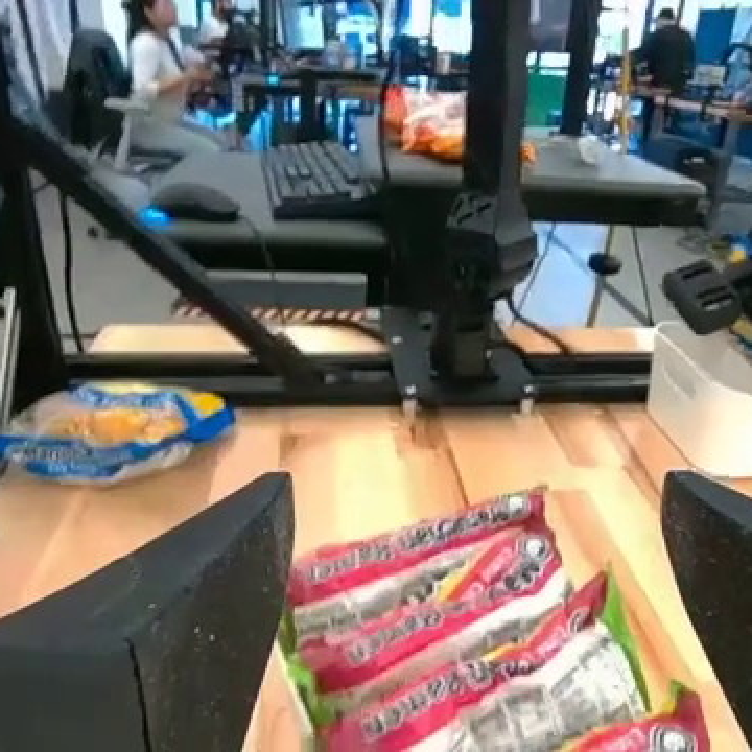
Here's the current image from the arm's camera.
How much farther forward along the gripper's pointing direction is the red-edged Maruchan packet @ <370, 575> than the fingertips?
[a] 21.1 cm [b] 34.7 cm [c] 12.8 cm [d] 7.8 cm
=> c
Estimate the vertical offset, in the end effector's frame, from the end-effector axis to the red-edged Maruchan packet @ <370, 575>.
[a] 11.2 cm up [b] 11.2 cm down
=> b
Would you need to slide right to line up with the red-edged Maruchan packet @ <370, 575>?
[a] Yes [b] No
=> b
